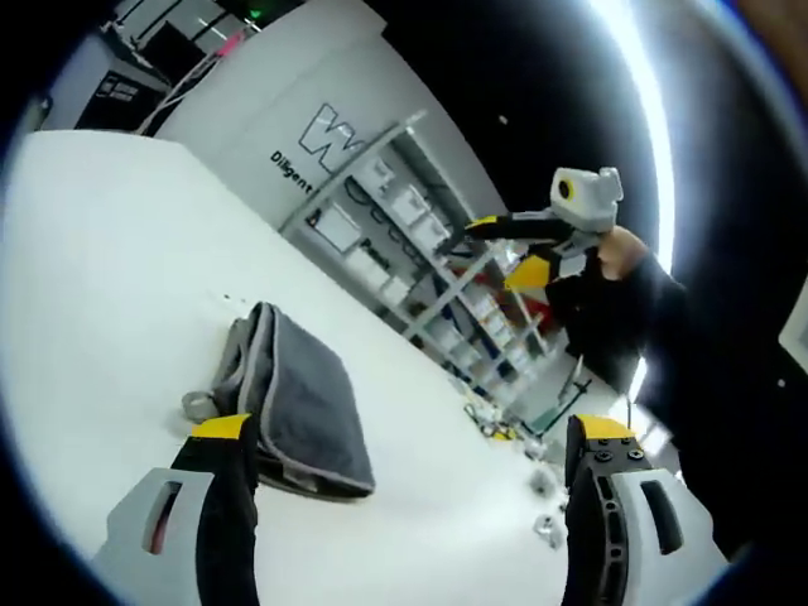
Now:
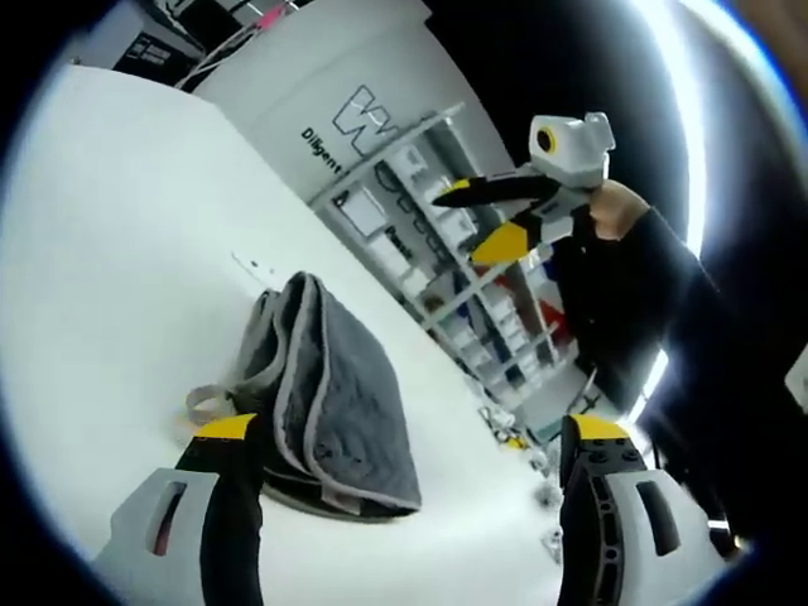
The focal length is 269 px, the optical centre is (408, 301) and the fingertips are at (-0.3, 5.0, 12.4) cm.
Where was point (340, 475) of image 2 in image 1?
[296, 456]
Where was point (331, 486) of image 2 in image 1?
[291, 466]
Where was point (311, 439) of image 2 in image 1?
[265, 426]
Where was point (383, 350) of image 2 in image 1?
[335, 357]
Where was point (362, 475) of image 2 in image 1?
[317, 456]
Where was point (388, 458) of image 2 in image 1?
[336, 444]
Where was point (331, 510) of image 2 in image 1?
[292, 486]
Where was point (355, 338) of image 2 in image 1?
[305, 350]
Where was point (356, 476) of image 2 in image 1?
[311, 457]
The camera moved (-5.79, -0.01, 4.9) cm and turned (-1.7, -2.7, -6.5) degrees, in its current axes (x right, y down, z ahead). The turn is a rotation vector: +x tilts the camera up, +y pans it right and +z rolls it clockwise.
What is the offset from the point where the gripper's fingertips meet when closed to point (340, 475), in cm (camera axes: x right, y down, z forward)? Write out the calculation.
Match in image 1: (296, 456)
Lens distortion: too large to triangulate
Depth ≈ 13.3 cm
Right of the camera ≈ -4.1 cm
Down from the camera ≈ 10.4 cm
From the fingertips = (right, down, depth) - fingertips = (-4.1, 10.4, 13.3) - (-0.3, 5.0, 12.4) = (-3.8, 5.4, 0.9) cm
Would the fingertips close on that exact spot? no
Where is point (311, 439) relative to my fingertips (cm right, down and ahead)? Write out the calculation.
Match in image 1: (265, 426)
Lens distortion: too large to triangulate
Depth ≈ 13.0 cm
Right of the camera ≈ -5.5 cm
Down from the camera ≈ 7.8 cm
From the fingertips = (right, down, depth) - fingertips = (-5.5, 7.8, 13.0) - (-0.3, 5.0, 12.4) = (-5.2, 2.8, 0.6) cm
Would the fingertips close on that exact spot? no
